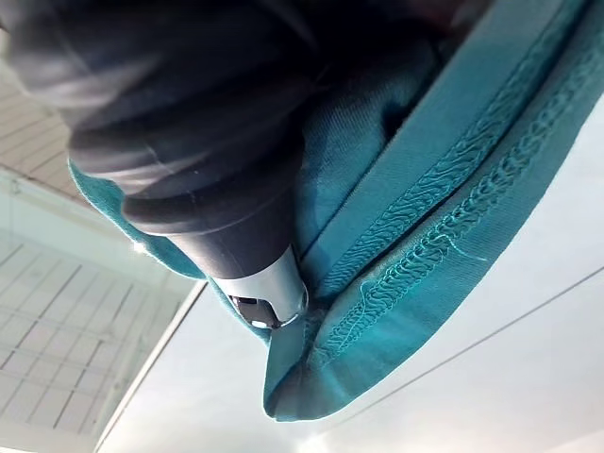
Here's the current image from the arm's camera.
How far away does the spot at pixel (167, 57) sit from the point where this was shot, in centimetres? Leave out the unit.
8.6
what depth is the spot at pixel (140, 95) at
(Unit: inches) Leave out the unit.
3.6
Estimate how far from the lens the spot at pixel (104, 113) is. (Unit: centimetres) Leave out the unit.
9.0
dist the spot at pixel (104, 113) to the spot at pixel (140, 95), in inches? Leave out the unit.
0.5
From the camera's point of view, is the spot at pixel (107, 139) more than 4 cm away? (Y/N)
Y
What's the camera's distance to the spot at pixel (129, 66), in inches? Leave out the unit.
3.4
